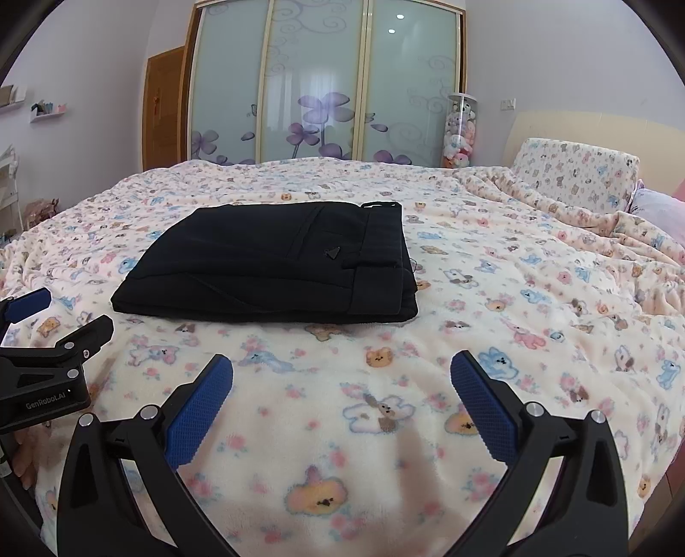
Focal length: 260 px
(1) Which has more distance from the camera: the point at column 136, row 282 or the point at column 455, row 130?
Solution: The point at column 455, row 130.
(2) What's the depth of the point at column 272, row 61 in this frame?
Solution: 1.6 m.
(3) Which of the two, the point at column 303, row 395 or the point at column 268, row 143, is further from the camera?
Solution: The point at column 268, row 143.
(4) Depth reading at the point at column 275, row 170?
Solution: 1.0 m.
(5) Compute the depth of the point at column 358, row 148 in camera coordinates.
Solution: 2.0 m.
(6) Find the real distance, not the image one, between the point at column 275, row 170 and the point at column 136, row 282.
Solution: 1.0 m.
